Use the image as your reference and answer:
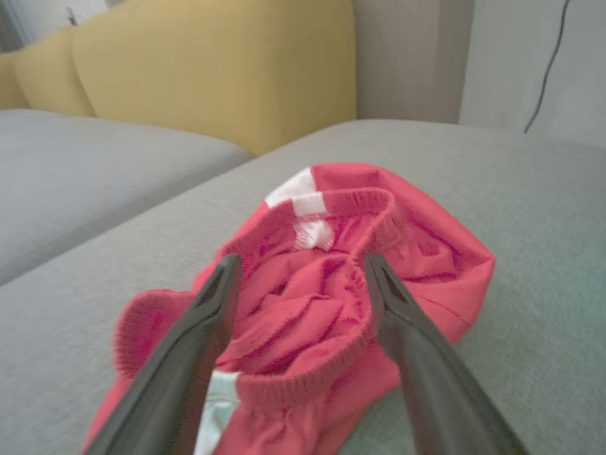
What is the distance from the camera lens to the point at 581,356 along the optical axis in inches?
6.31

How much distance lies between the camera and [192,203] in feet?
1.12

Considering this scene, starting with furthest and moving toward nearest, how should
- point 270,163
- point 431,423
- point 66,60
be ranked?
point 66,60 → point 270,163 → point 431,423

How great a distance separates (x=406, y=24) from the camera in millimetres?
690

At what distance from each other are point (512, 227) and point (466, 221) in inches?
1.35

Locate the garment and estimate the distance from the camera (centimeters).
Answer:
(436, 253), 16.5 centimeters

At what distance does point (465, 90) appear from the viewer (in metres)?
0.92

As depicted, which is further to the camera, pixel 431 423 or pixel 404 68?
pixel 404 68

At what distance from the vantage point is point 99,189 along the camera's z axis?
0.50m

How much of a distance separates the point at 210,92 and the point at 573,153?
0.70 m

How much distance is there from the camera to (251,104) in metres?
0.67

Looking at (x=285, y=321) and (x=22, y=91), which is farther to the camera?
(x=22, y=91)

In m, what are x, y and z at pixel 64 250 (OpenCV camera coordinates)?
(-0.342, 0.033, 0.432)

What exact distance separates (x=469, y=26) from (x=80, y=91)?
1.53 metres

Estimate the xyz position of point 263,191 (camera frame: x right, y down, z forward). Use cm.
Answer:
(-4.2, -3.8, 33.4)

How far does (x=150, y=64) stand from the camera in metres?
0.87

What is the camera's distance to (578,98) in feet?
2.60

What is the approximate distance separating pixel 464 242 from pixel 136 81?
1.12 meters
